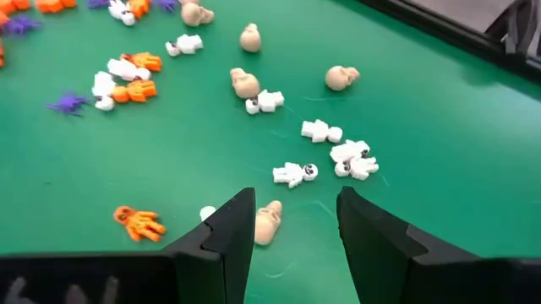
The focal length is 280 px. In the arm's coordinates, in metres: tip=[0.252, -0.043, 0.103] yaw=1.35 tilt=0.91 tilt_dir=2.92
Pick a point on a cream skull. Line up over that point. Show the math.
Cream skull: at (269, 221)
Going straight down, the gripper lands at: (284, 255)
Gap right in the picture: about -0.012 m
Gap up in the picture: about 0.020 m
Picture right, in the arm's axes = (cos(yaw), sin(yaw)) = (cos(1.35), sin(1.35)) = (0.219, 0.976)
Picture up, in the arm's axes = (-sin(yaw), cos(yaw)) = (-0.976, 0.219)
Move = gap right * picture right + gap up * picture up = -0.012 * (0.219, 0.976) + 0.020 * (-0.976, 0.219) = (-0.022, -0.007) m
Target = tip + move = (0.252, -0.043) + (-0.022, -0.007) = (0.230, -0.050) m
Length of the move = sqrt((-0.022)^2 + (-0.007)^2) = 0.023 m
Lined up already (within 0.02 m)? 0.023 >= 0.02, so no
